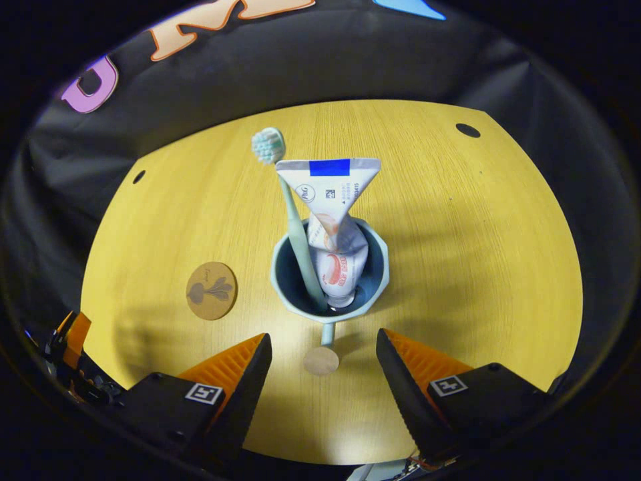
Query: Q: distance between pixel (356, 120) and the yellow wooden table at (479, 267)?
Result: I get 34 centimetres.
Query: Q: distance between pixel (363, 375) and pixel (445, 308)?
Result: I get 11 centimetres.
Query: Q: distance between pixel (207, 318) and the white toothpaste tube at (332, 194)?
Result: I get 23 centimetres.
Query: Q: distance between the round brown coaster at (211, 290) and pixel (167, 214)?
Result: I get 20 centimetres.
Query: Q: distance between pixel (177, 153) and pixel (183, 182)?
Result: I get 17 centimetres.
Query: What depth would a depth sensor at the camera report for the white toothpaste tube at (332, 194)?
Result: Depth: 10 centimetres.
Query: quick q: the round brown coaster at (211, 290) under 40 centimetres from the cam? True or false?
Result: True.
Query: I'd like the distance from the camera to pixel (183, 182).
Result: The depth is 34 centimetres.
